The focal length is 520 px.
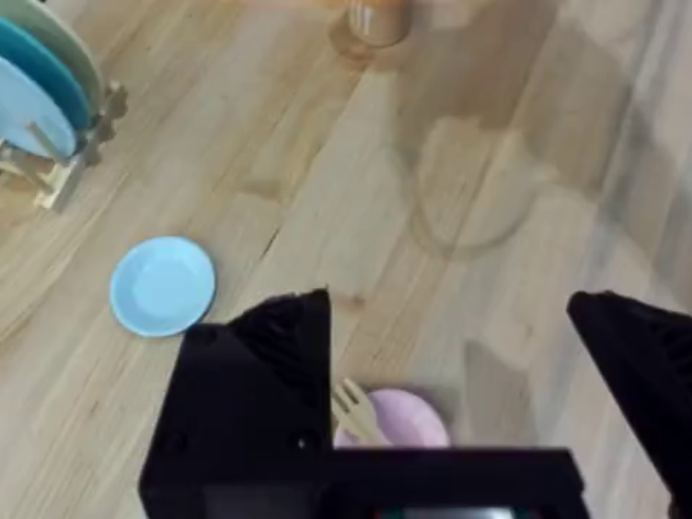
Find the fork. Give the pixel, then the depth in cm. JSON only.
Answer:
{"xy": [358, 411], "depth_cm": 36.1}

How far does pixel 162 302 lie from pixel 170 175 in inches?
4.41

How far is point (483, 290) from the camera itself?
410 mm

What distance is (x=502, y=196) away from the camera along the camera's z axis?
438mm

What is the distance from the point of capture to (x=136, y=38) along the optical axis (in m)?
0.49

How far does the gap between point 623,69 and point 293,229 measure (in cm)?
33.4

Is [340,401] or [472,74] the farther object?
[472,74]

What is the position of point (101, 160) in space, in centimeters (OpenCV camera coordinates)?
(-20.9, -8.4, 44.4)

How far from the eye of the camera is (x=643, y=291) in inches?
16.21

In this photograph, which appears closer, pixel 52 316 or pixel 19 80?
pixel 19 80

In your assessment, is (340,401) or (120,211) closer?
(340,401)

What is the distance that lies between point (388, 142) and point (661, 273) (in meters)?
0.24

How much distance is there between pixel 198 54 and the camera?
0.48 m

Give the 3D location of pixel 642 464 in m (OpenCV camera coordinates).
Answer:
(0.207, 0.143, 0.370)

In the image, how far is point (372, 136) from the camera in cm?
45.6

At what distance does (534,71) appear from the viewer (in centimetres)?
48.2

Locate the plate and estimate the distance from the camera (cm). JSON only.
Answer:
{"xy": [407, 418], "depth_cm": 37.0}

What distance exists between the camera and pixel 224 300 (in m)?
0.40

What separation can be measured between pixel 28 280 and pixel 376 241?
278 millimetres
